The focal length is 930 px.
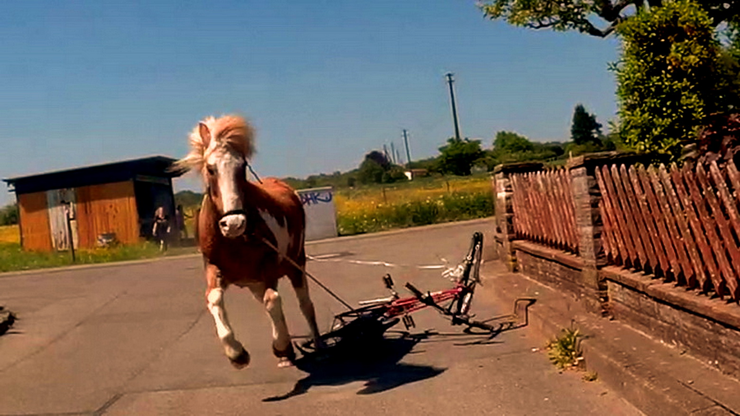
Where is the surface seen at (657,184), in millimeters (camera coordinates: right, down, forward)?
(2203, -180, 7168)

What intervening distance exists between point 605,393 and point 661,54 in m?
6.15

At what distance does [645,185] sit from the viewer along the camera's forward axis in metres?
7.43

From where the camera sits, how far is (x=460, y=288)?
9.90m

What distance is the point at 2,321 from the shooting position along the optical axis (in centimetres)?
1348

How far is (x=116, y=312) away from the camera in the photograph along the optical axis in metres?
15.0

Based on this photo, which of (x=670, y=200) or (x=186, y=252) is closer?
(x=670, y=200)

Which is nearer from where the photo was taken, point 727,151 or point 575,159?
point 727,151

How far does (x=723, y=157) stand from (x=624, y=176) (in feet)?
2.89

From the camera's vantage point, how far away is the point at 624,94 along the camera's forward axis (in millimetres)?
11859

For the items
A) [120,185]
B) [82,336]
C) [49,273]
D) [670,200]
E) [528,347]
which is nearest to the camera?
[670,200]

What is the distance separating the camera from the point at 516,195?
13086mm

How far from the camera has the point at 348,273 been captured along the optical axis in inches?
730

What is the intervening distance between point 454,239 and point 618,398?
19.4m

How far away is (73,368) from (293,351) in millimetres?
2733

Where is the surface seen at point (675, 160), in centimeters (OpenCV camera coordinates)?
(372, -58, 1138)

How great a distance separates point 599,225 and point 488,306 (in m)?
3.20

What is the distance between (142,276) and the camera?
22.3 m

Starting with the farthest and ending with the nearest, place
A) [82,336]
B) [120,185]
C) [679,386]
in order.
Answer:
[120,185], [82,336], [679,386]

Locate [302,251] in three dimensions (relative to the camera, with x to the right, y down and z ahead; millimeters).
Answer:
(-730, 472, 10164)

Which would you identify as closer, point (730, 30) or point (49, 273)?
point (730, 30)

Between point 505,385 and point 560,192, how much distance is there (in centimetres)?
360

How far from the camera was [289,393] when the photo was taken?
796 centimetres
